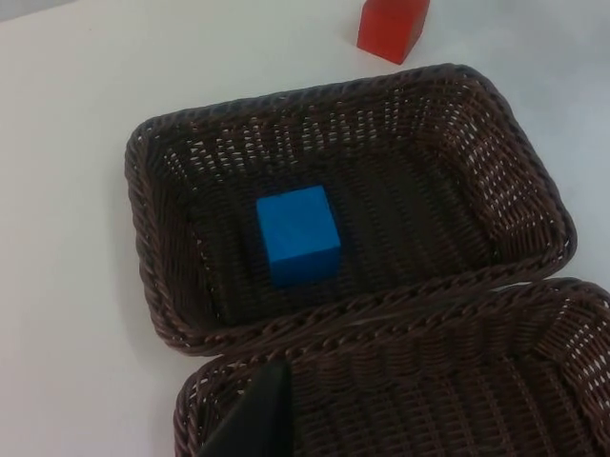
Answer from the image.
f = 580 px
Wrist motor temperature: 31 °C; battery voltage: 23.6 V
Operator: How much further from the camera does the spot at pixel (304, 38) appear to be than the spot at pixel (530, 331) in cm? No need to be exact.
Robot: About 17 centimeters further away.
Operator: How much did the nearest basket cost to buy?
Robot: The photo can't tell me what the basket cost.
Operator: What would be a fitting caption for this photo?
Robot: A blue block in a dark woven basket, with a second basket beside it and a red block nearby.
Operator: Camera distance of the blue cube at pixel (297, 235) in cm? No need to be exact.
Robot: Around 39 centimeters.
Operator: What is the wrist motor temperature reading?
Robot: The wrist motor temperature is 31 °C.
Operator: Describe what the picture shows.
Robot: Two dark brown woven baskets sit side by side on a pale surface, one holding a blue block, while a red block lies outside them near the top edge.
